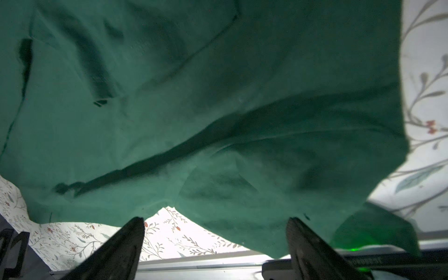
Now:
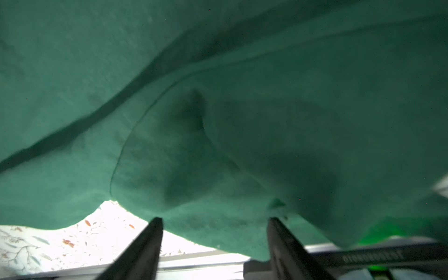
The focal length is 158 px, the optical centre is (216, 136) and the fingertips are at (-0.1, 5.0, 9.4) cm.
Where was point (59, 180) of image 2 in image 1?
[145, 191]
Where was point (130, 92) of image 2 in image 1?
[196, 146]
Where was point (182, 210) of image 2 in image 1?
[219, 215]
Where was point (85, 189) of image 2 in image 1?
[161, 197]
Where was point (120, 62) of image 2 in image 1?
[189, 126]
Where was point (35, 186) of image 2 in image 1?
[127, 194]
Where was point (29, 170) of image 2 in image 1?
[126, 184]
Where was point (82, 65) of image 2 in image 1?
[166, 126]
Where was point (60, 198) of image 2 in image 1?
[141, 202]
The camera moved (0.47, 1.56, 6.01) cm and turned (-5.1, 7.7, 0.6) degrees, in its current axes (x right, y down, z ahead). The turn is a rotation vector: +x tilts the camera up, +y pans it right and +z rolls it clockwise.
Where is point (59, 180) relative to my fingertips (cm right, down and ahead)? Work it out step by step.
In image 1: (145, 191)
Lens distortion: small
Without the rotation = (145, 191) rotated by (5.1, -7.7, -0.6) degrees = (121, 180)
Parallax in x = 121 − 59 = 62 px
Pixels from centre = 121 − 216 = -95 px
Depth = (focal length × move right − pixels from centre × move ahead) / parallax = (158 × 0.47 − (-95) × 6.01) / 62 = (74.26 − (-570.95)) / 62 = 645.21 / 62 = 10.4 cm
Right of the camera ≈ -10.4 cm
Down from the camera ≈ 2.7 cm
From the fingertips = (right, down, depth) − fingertips = (-10.4, 2.7, 10.4) − (-0.1, 5.0, 9.4) = (-10.3, -2.3, 1.0) cm
Between the fingers? no
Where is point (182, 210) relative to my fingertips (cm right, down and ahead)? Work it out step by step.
In image 1: (219, 215)
Lens distortion: small
Without the rotation = (219, 215) rotated by (5.1, -7.7, -0.6) degrees = (199, 199)
Parallax in x = 199 − 182 = 17 px
Pixels from centre = 199 − 216 = -17 px
Depth = (focal length × move right − pixels from centre × move ahead) / parallax = (158 × 0.47 − (-17) × 6.01) / 17 = (74.26 − (-102.17)) / 17 = 176.43 / 17 = 10.4 cm
Right of the camera ≈ -2.2 cm
Down from the camera ≈ 4.5 cm
From the fingertips = (right, down, depth) − fingertips = (-2.2, 4.5, 10.4) − (-0.1, 5.0, 9.4) = (-2.1, -0.5, 1.0) cm
Between the fingers? maybe
